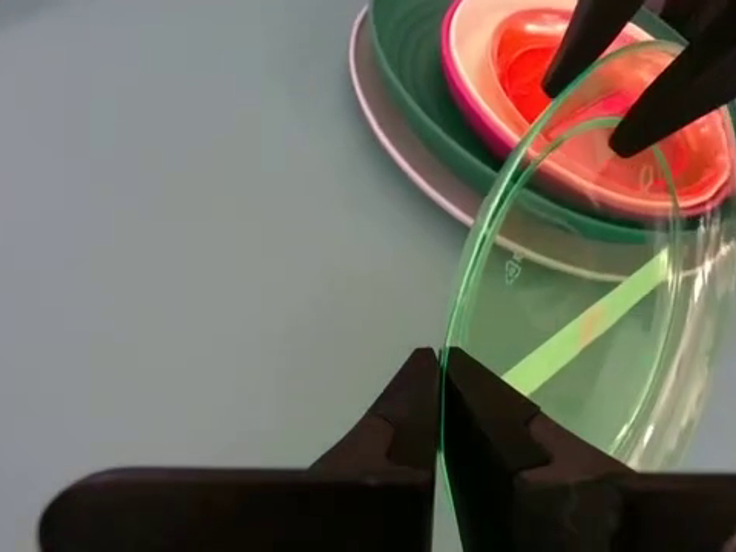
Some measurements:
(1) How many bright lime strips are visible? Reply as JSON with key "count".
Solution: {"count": 1}
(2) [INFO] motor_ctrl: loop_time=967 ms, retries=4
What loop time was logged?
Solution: The logged loop time was 967 ms.
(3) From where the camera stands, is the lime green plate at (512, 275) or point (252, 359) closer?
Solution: point (252, 359)
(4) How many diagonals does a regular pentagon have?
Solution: Five diagonals
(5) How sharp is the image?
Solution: Somewhat soft and blurry
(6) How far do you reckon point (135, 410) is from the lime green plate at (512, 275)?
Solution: 168 mm
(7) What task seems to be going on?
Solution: The gripper seems to be moving a clear dish near a stack of dishes, perhaps to stack or unstack it.
